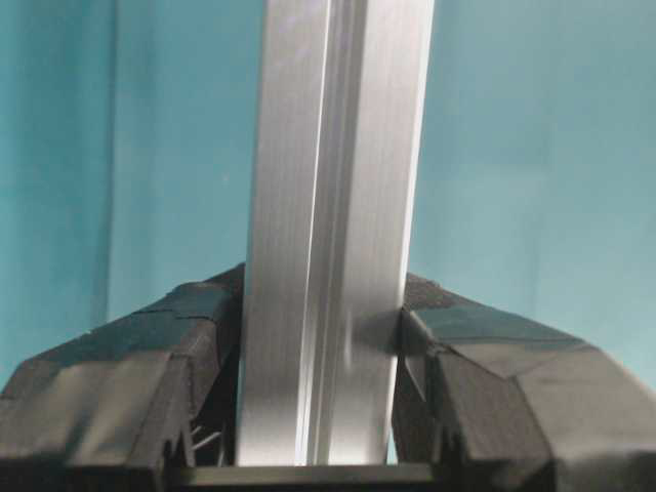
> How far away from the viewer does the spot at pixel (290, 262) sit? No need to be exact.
5 inches
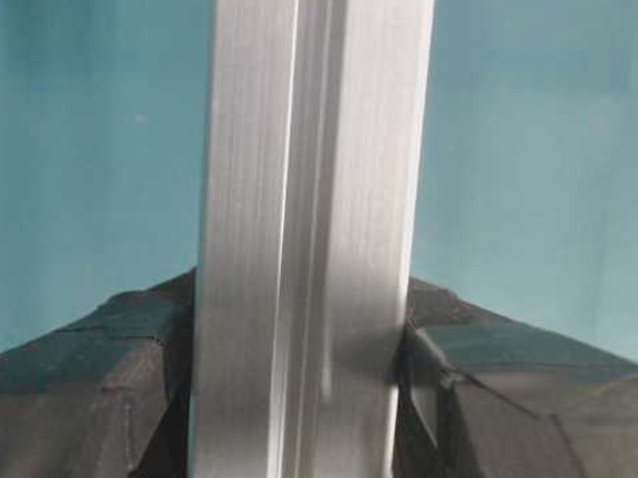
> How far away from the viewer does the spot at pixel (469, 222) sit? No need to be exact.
19 inches
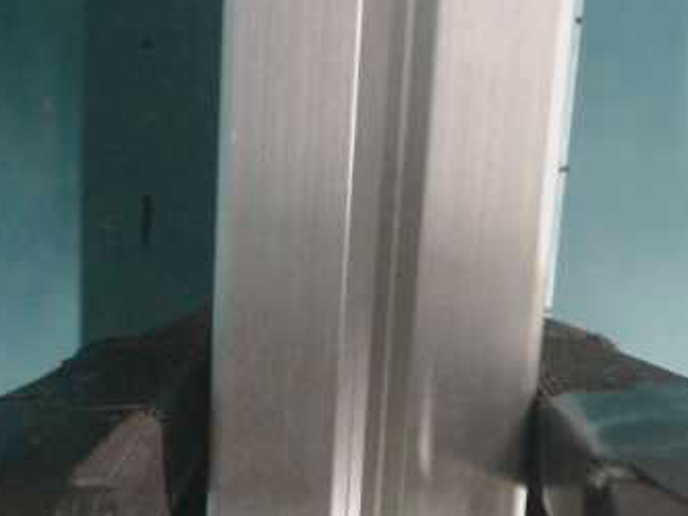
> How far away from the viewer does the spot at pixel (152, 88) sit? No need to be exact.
7 inches
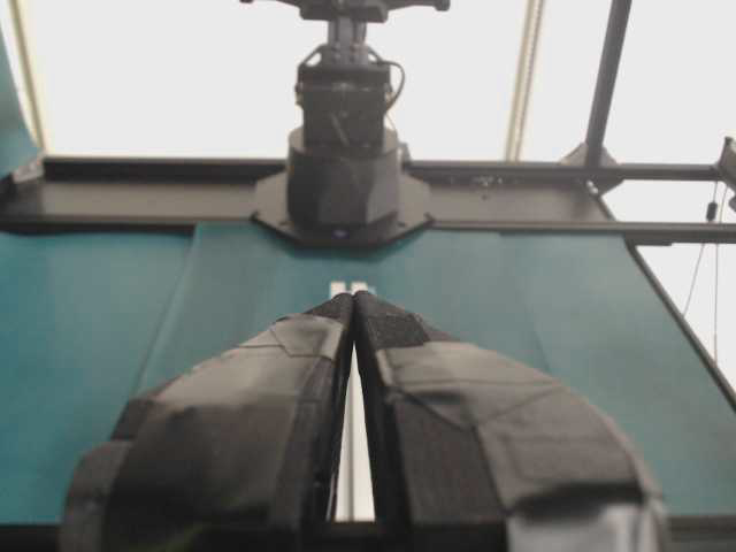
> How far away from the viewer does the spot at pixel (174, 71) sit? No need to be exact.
37 inches
